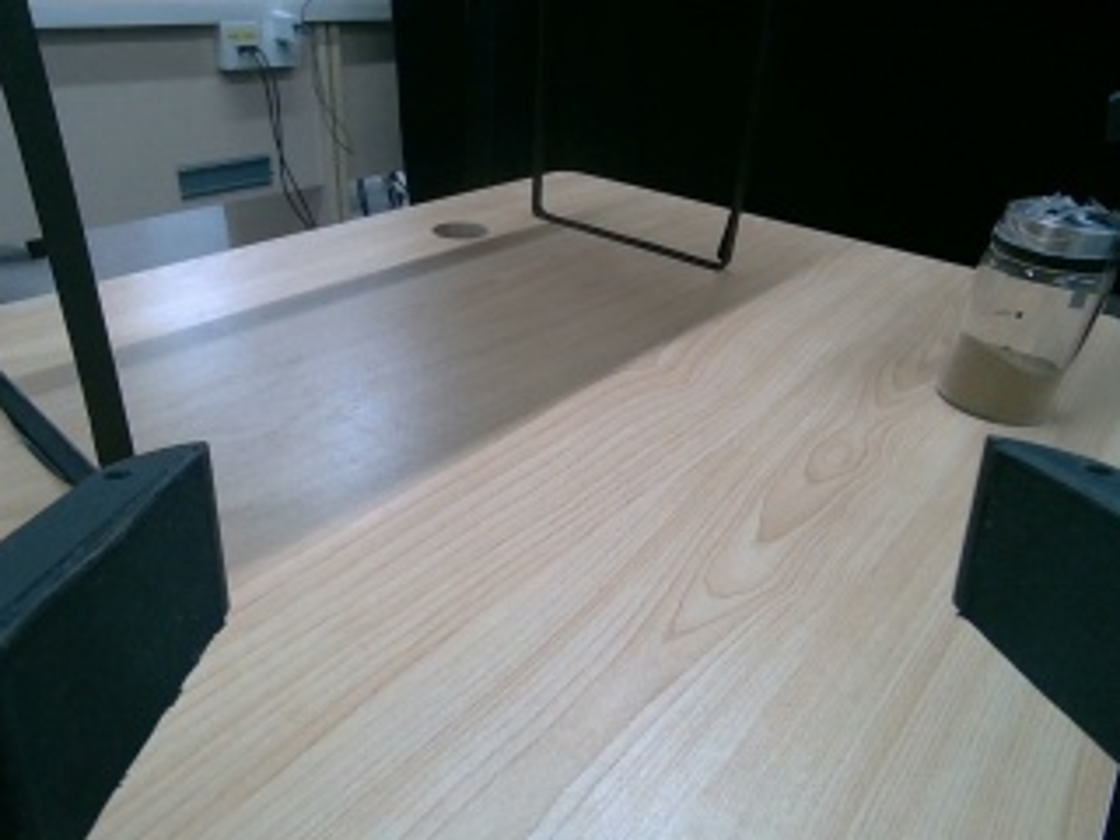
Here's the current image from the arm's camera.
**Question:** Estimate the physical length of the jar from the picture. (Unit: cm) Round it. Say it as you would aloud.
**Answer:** eleven centimetres

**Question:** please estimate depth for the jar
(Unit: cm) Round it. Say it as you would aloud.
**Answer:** thirty-seven centimetres

